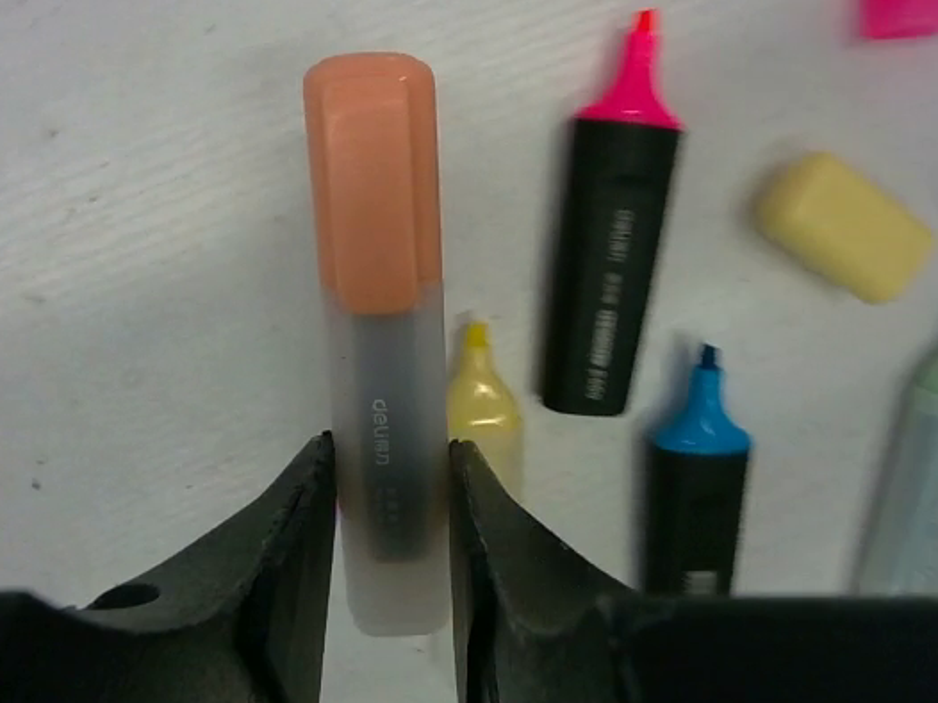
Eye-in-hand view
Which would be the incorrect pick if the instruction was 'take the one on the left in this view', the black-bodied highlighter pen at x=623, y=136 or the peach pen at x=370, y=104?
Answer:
the black-bodied highlighter pen
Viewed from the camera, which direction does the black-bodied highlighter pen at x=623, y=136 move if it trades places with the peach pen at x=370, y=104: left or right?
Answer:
left
